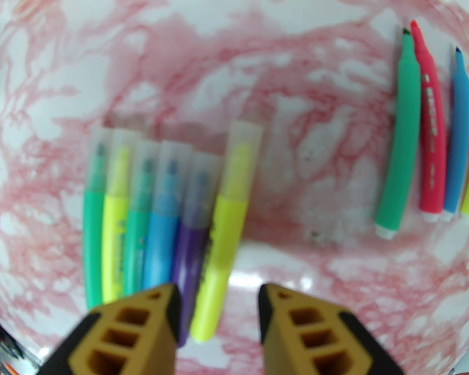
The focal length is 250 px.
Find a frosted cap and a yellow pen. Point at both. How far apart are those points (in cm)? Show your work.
Frosted cap: at (206, 168), depth ≈ 11.6 cm
Yellow pen: at (244, 136), depth ≈ 11.8 cm
Offset across the image ≈ 2.4 cm
Depth offset = 11.8 − 11.6 = 0.2 cm
Distance = √(offset across the image² + depth offset²) = √(2.4² + 0.2²) = 2.4 cm
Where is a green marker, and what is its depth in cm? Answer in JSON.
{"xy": [388, 218], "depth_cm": 10.0}
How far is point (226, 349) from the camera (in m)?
0.138
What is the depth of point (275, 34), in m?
0.109
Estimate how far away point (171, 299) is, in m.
0.079
